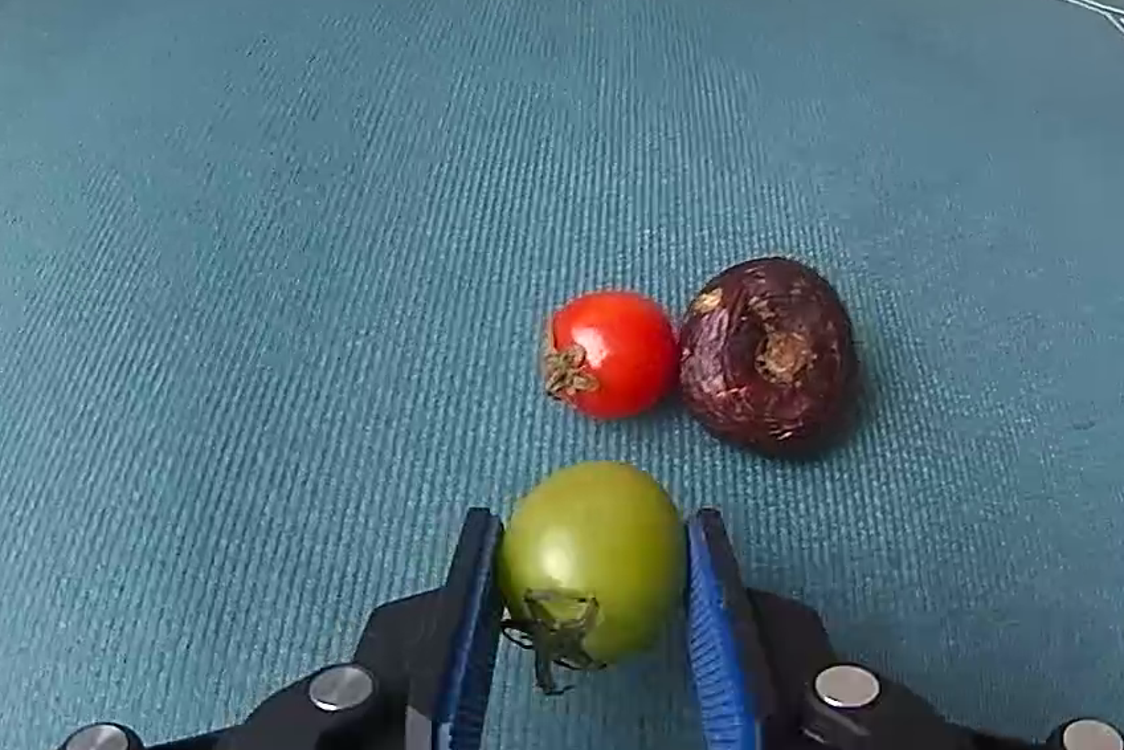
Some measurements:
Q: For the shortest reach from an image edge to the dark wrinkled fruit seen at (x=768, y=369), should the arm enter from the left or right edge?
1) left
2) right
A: 2)
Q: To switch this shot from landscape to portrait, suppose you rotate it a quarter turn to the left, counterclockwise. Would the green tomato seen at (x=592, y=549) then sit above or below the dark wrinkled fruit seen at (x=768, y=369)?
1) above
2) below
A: 2)
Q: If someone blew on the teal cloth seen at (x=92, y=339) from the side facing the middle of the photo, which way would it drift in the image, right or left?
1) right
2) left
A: 2)
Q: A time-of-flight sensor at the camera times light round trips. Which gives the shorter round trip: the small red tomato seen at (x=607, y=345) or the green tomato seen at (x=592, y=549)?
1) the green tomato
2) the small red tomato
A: 1)
